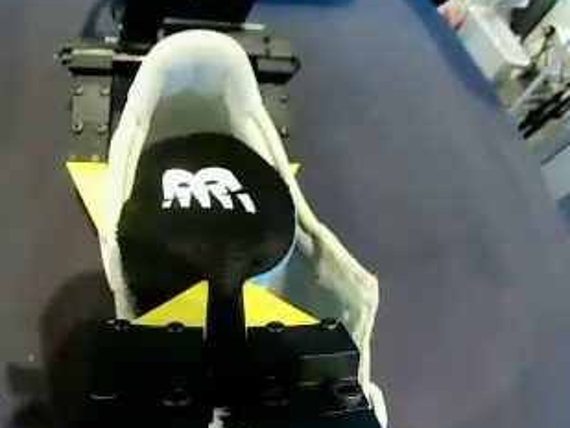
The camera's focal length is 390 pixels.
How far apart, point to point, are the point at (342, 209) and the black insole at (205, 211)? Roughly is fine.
~0.16 meters.
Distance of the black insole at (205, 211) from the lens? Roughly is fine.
~0.13 meters.
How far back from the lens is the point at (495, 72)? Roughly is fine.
~1.79 meters.
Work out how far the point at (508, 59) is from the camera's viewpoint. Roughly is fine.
~1.71 meters.
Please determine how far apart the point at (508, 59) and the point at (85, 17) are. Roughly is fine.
~2.08 meters.
